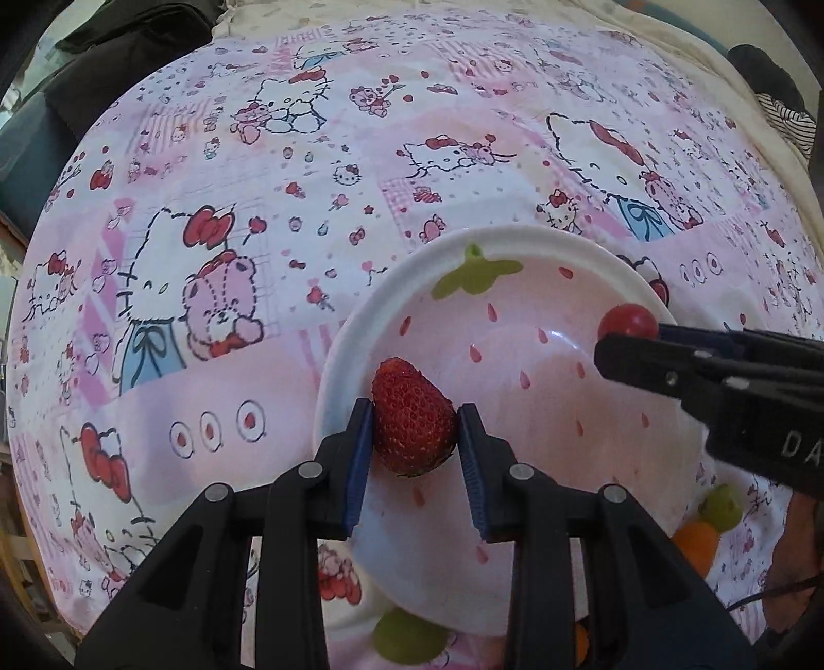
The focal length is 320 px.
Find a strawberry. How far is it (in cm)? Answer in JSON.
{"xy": [416, 422], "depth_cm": 10.7}
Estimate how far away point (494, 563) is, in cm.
11.5
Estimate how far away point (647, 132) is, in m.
0.21
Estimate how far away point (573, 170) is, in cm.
18.7
